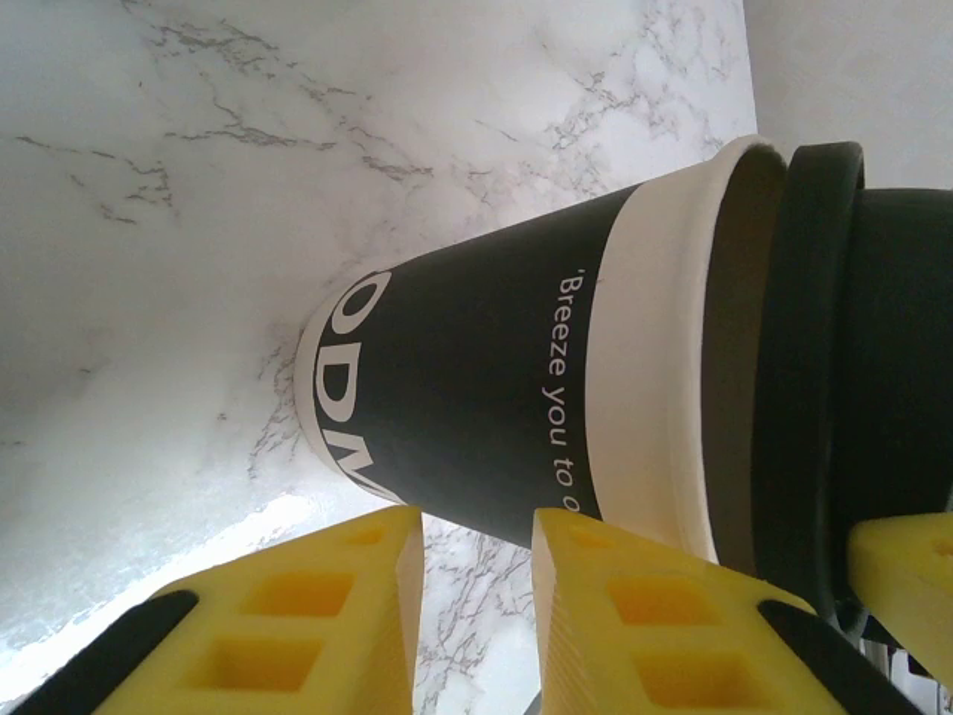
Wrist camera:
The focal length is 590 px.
Is it accurate to tell a viewer of this photo that the takeout coffee cup at <477, 373> sits on the left side of the lid at <864, 373>?
Answer: Yes.
With pixel x increasing to the right, is the image centre's x minus the lid at <864, 373>'s x-coordinate positive or negative?
Answer: Negative.
